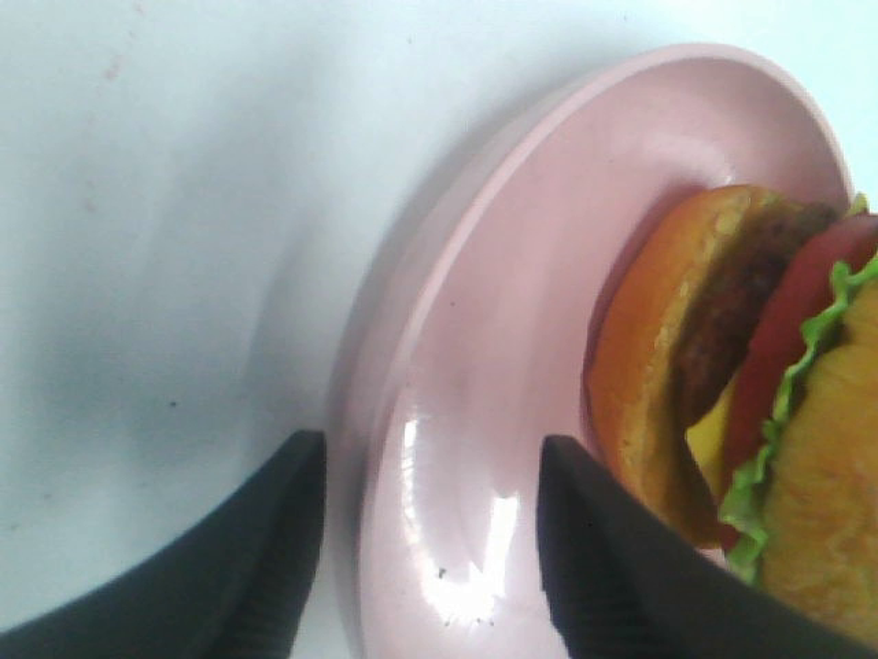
**Question:** Determine how far the end effector tips are from the burger at (x=748, y=398). I need it in inches.
**Answer:** 3.1 inches from the fingertips.

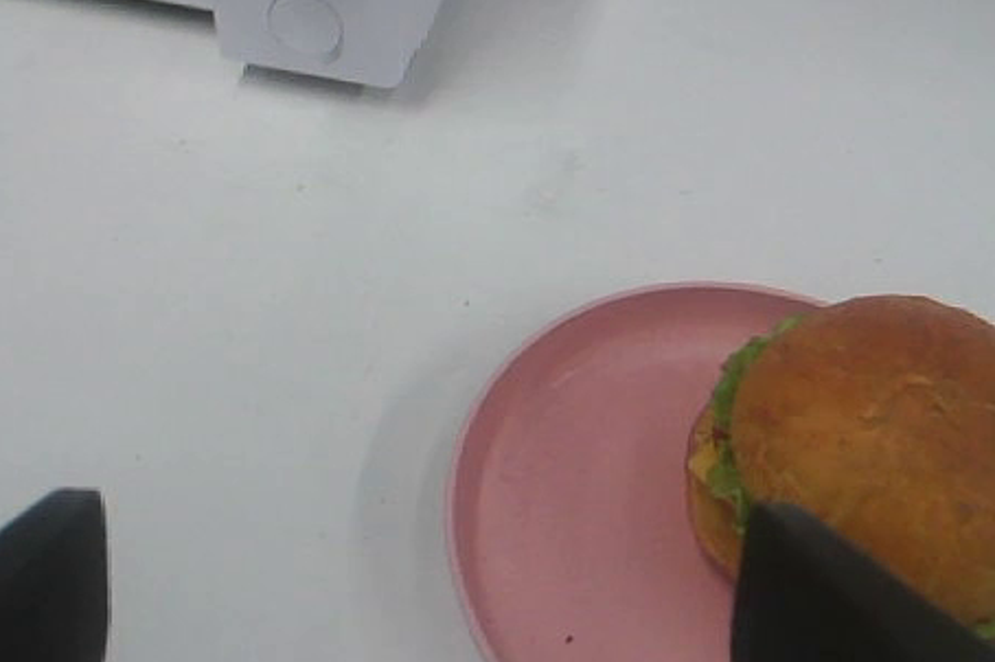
**Question:** Determine how far the end effector tips are from the burger. I need it in inches.
**Answer:** 8.2 inches from the fingertips.

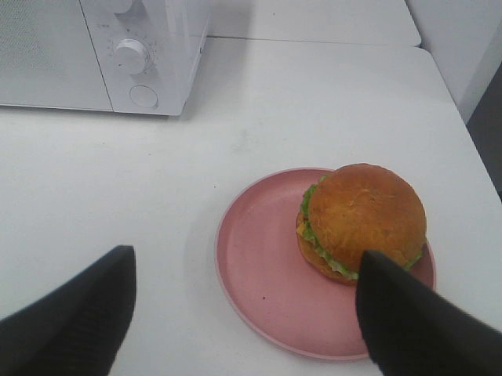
**Question:** Determine how far the end effector tips are from the plate at (x=259, y=267). I need it in inches.
**Answer:** 10.7 inches from the fingertips.

